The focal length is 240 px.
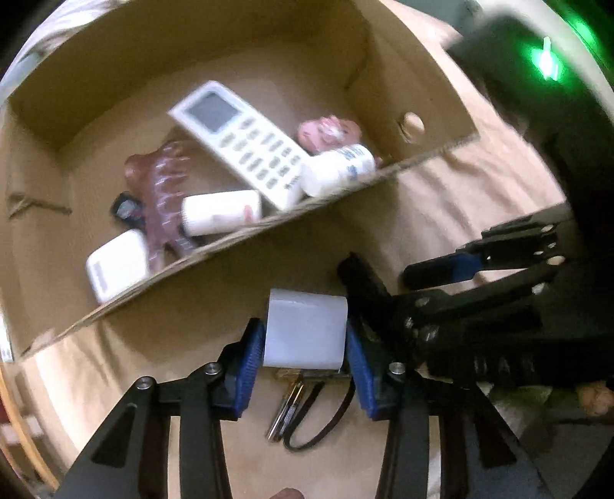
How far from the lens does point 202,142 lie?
0.130m

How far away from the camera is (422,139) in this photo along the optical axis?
0.140 m

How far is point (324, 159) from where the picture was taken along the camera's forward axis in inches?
4.88

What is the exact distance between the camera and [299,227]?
0.150 m

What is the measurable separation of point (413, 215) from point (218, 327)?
0.508 ft

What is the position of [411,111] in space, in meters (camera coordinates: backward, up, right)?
(-0.133, 0.108, 0.078)

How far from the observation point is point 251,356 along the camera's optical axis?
8.7cm

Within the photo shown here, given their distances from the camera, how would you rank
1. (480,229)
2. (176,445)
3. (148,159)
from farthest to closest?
(480,229) → (148,159) → (176,445)

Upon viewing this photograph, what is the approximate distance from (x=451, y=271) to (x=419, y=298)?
0.144ft

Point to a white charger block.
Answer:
[304,332]

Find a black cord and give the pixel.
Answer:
(309, 405)

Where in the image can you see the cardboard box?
(268, 230)

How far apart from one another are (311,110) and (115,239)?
0.173 meters

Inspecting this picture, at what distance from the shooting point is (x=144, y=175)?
13.3 centimetres

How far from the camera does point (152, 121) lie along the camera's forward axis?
133mm

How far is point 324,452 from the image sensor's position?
11.3 centimetres

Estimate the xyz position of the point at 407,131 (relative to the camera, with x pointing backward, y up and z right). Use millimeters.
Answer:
(-149, 99, 79)

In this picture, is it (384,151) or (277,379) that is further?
(384,151)

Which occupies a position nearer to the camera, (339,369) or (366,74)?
(339,369)

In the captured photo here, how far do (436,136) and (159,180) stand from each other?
19.1 centimetres
